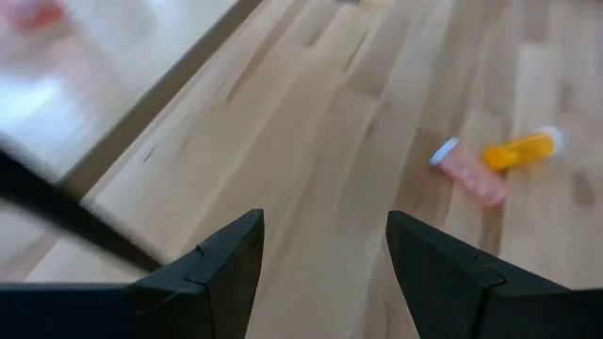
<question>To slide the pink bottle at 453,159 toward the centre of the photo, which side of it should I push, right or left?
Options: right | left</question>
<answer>right</answer>
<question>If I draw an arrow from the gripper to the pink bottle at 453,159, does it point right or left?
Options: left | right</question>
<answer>right</answer>
